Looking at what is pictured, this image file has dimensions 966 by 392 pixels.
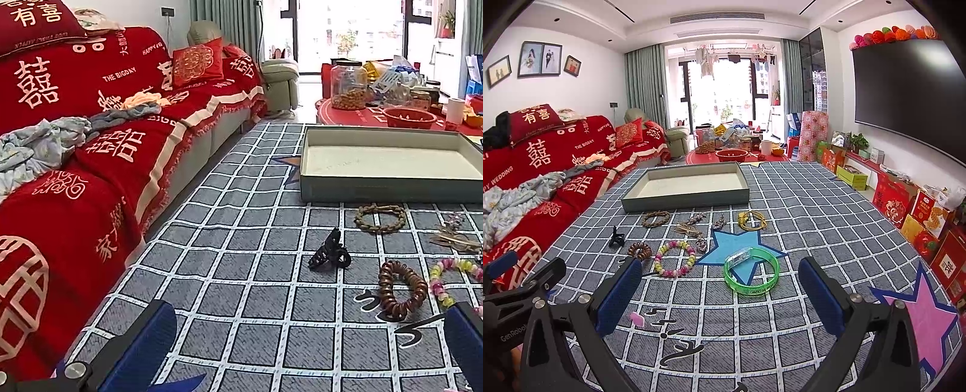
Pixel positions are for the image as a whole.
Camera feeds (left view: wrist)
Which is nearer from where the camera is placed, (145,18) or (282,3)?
(145,18)

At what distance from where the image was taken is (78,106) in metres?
1.401

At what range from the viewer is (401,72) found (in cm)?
131.2

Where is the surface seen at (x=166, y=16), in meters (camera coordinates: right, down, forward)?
(-0.815, -1.733, 2.735)

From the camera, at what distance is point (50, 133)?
3.031 feet

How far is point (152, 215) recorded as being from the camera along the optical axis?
110.1 centimetres

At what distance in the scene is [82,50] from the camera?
146.4 centimetres

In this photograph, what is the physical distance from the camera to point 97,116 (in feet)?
4.367

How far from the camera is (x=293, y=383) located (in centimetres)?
17.8

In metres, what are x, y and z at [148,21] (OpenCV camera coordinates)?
(-0.890, -1.510, 2.446)

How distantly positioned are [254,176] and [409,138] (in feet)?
0.943

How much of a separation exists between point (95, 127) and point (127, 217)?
51.6cm

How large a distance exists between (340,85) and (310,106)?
1.914m

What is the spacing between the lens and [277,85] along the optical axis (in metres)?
2.563

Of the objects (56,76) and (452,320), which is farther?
(56,76)

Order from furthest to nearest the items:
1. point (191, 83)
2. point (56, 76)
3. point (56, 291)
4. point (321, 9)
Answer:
1. point (321, 9)
2. point (191, 83)
3. point (56, 76)
4. point (56, 291)

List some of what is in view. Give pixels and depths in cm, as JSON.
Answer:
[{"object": "grey checked cloth", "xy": [254, 313], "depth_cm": 24.1}]

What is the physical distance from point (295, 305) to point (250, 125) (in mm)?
2428
